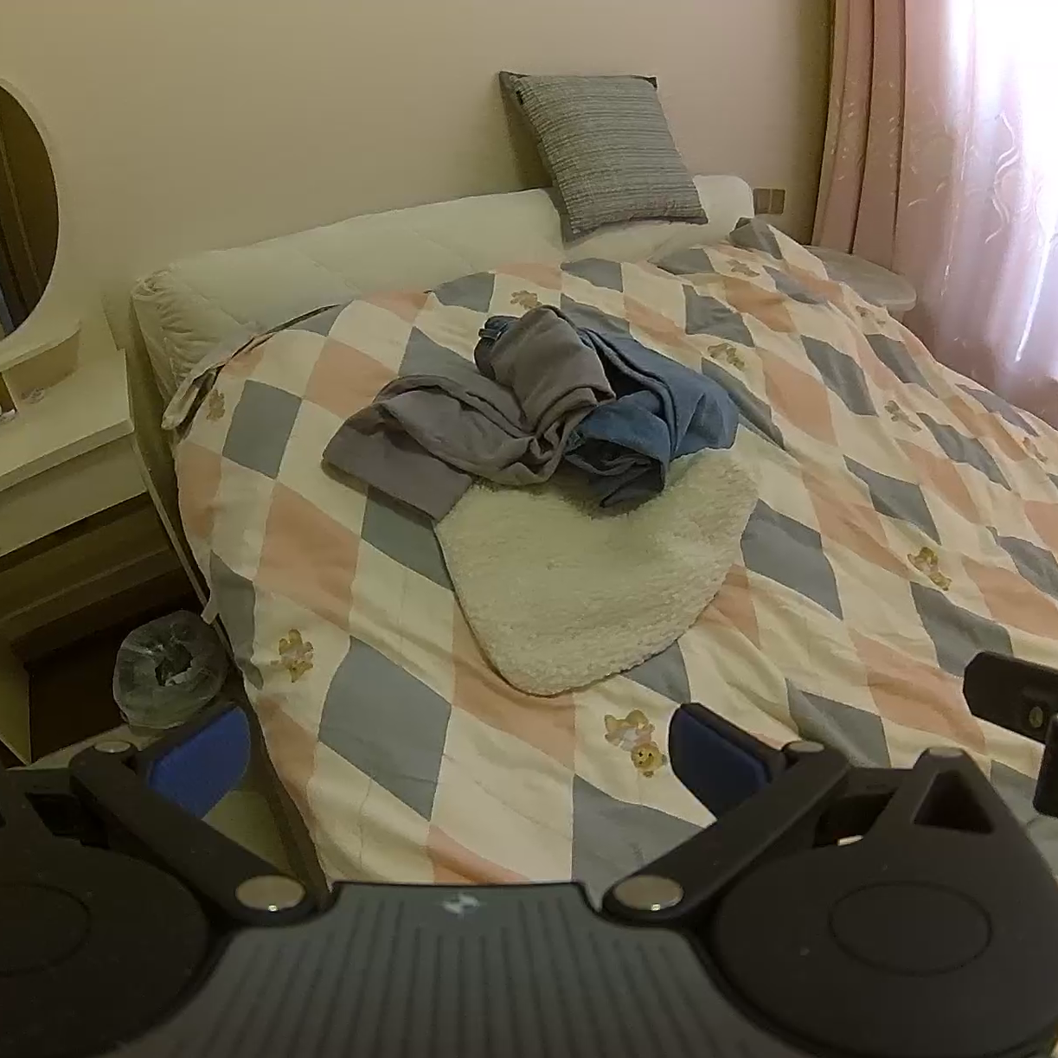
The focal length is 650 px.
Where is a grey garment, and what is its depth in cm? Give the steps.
Pixel: (427, 435)
Edges: (364, 483), (600, 363)
Size in pixels = sqrt((600 - 364)**2 + (483 - 363)**2) = 265 px
Actual size ~ 30.6 cm
Depth = focal length * actual size / size in pixels = 650 * 30.6 / 265 = 75.1 cm
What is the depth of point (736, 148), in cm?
149.7
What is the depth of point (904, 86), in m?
1.19
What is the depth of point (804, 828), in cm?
7.3
